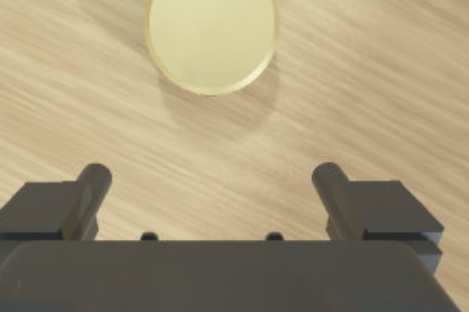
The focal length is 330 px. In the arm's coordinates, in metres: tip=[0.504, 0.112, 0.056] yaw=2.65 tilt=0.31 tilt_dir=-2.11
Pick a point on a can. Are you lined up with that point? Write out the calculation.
Can: at (211, 24)
Spot straight below the gripper: (209, 143)
Error right in the image ≈ 0.001 m
Error up in the image ≈ 0.078 m
Image right, in the arm's axes = (cos(yaw), sin(yaw)) = (cos(2.65), sin(2.65)) = (-0.882, 0.472)
Image up, in the arm's axes = (-sin(yaw), cos(yaw)) = (-0.472, -0.882)
Move = error right × image right + error up × image up = 0.001 × (-0.882, 0.472) + 0.078 × (-0.472, -0.882) = (-0.038, -0.068) m
Goal = tip + move = (0.504, 0.112) + (-0.038, -0.068) = (0.466, 0.044) m
Length of the move = √((-0.038)² + (-0.068)²) = 0.078 m
Lined up (within 0.02 m)? 0.078 ≥ 0.02, so no
